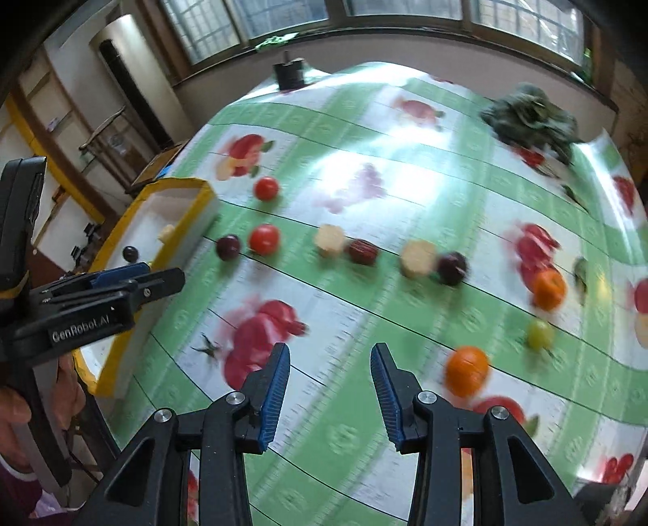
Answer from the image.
(1) Which object, point (215,100) or point (330,306), has more distance to the camera?
Solution: point (215,100)
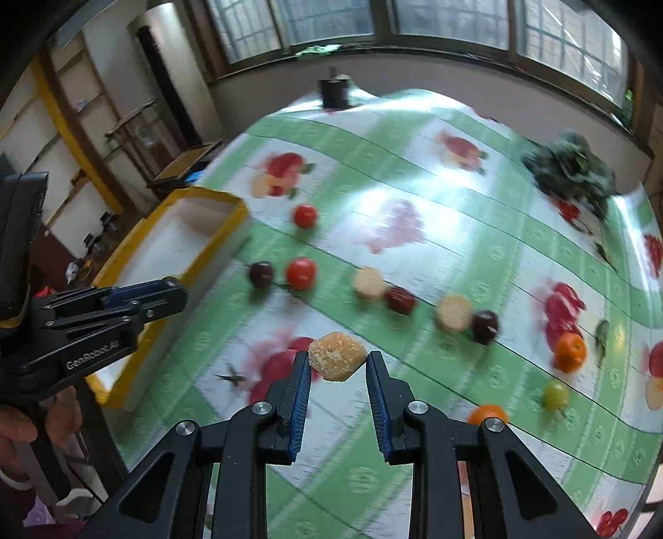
(2) Which object, point (497,255) or the beige fruit chunk at pixel (337,362), has more distance to the camera?
Solution: point (497,255)
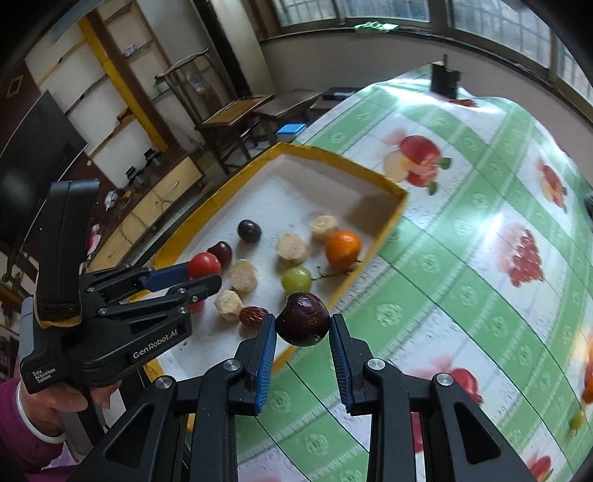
(3) Which object, the dark plum at pixel (302,319) or point (314,109), has more distance to the camera?
Solution: point (314,109)
